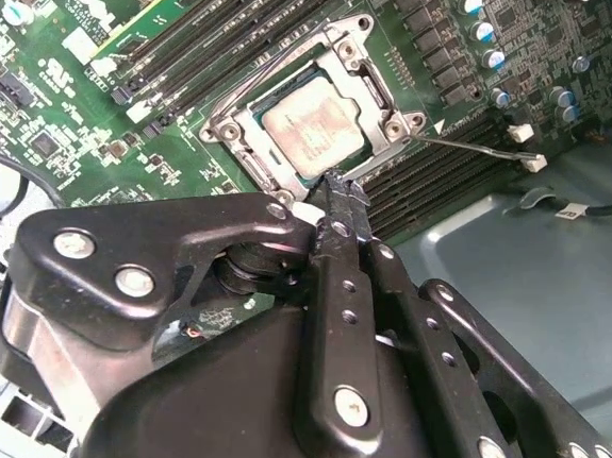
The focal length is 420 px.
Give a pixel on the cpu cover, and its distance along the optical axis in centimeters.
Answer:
(381,108), 21.4 centimeters

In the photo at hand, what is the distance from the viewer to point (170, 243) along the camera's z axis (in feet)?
0.27

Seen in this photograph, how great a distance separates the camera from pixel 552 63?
0.681ft

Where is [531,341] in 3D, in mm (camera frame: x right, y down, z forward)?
(91, 46, 170)

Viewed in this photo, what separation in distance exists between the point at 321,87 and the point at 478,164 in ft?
0.32

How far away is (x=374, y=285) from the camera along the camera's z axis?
109 mm

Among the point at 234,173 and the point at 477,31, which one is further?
the point at 234,173

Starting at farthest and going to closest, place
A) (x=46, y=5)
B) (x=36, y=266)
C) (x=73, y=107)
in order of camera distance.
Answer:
(x=73, y=107) > (x=46, y=5) > (x=36, y=266)

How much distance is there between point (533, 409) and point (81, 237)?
0.10m

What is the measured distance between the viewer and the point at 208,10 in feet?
0.62

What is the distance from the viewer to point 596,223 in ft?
0.63

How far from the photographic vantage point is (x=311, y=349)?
2.85 inches

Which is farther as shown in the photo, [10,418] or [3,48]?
[10,418]

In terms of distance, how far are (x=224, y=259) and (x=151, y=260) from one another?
0.03 meters

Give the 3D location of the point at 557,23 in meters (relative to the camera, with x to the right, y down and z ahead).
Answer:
(0.120, -0.098, 0.199)

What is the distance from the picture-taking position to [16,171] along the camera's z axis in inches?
9.32

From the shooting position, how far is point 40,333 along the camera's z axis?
6.7 cm

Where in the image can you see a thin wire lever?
[477,149]
